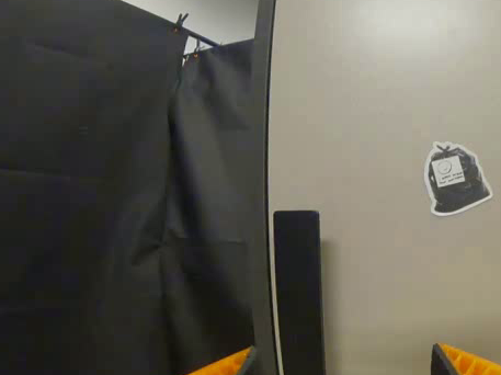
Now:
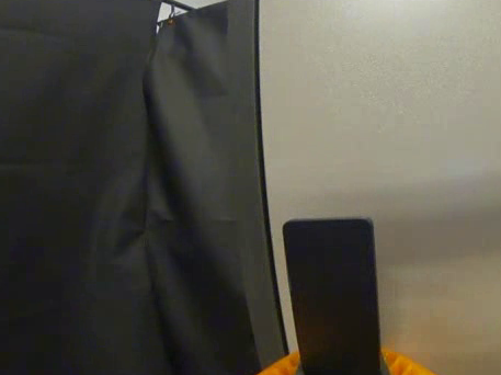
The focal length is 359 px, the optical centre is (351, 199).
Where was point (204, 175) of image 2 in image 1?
[219, 200]
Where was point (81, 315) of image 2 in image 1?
[93, 315]
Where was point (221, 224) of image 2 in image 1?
[231, 244]
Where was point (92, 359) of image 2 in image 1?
[98, 357]
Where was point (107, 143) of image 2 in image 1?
[133, 163]
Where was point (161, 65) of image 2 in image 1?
[185, 96]
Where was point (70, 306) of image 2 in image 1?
[84, 306]
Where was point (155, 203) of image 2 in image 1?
[172, 221]
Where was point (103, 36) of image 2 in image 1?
[134, 64]
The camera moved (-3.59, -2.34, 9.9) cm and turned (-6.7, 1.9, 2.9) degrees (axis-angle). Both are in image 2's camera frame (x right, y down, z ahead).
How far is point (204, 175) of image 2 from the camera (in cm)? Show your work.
In image 1: (219, 200)
Lens distortion: too large to triangulate
Depth by eye: about 94.9 cm
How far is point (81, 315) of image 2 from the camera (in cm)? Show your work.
In image 1: (93, 315)
Lens distortion: too large to triangulate
Depth by eye: about 72.3 cm
